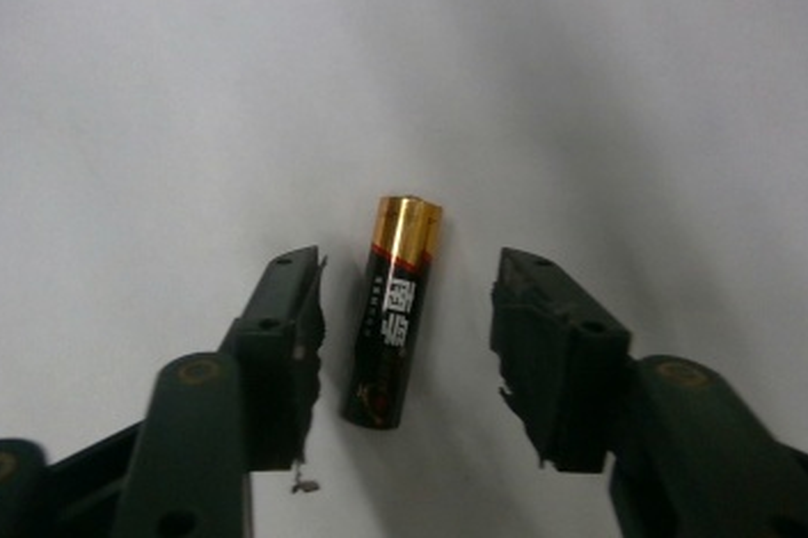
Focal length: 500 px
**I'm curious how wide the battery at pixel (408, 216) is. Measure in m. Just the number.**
0.012

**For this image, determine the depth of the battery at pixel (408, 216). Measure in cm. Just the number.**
10.5

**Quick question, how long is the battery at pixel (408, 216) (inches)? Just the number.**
2.0

